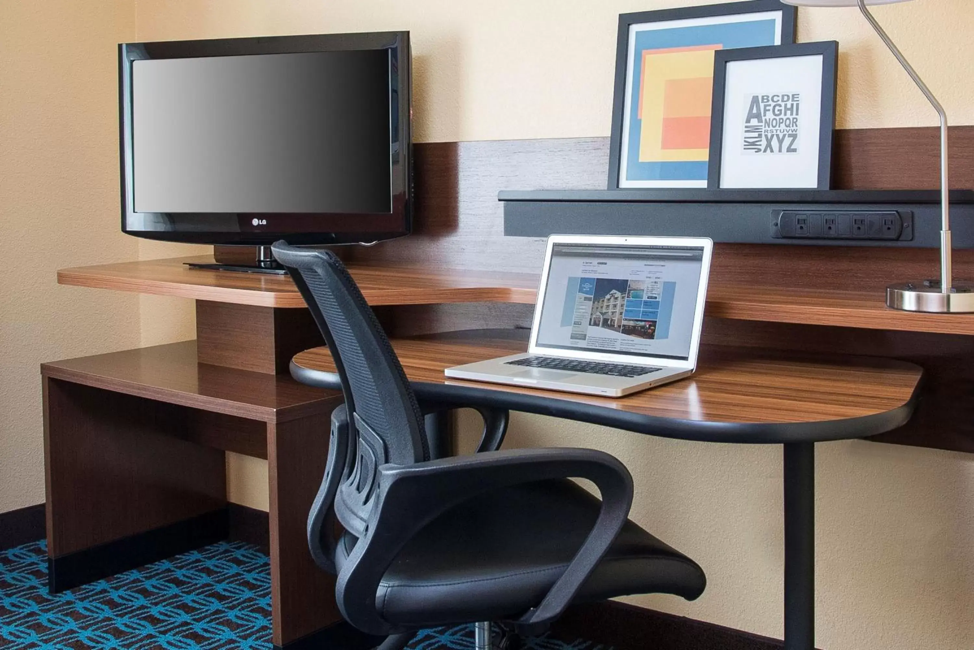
The distance of the laptop at x=611, y=317 from the surface at x=878, y=496 is about 0.66 metres.
Between the laptop keyboard at x=582, y=366 and the chair armrest at x=459, y=486, the one closer to the camera is the chair armrest.
Relative to the camera, the laptop at x=611, y=317 sits at a depth of 2.77 metres.
